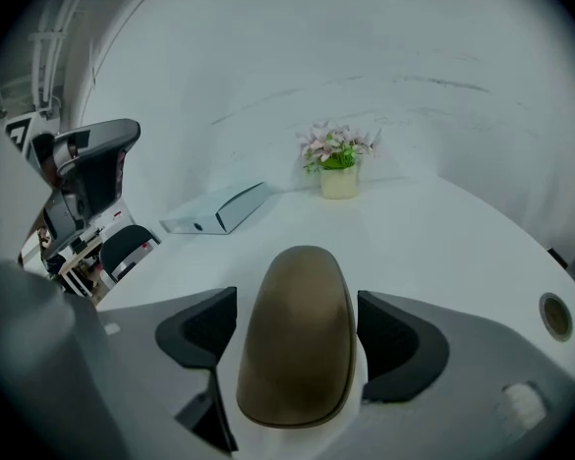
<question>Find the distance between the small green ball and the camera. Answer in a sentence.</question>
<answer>The camera can't see the small green ball from here.</answer>
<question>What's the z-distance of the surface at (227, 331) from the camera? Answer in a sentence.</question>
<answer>Looking through the camera, the surface at (227, 331) is about 2.9 inches away.</answer>
